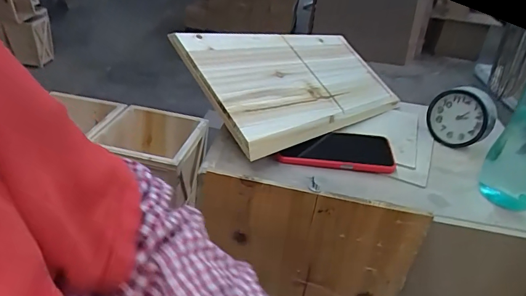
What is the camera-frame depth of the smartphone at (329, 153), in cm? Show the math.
Edges: (276, 153), (396, 166)
Real size across the line of sight ≈ 17.5 cm
Size in the image = √((396 − 276)² + (166 − 153)²) = 121 px
Focal length ≈ 390 px
Distance from the camera = focal length × real size ÷ size in the image = 390 × 17.5 ÷ 121 = 56.4 cm
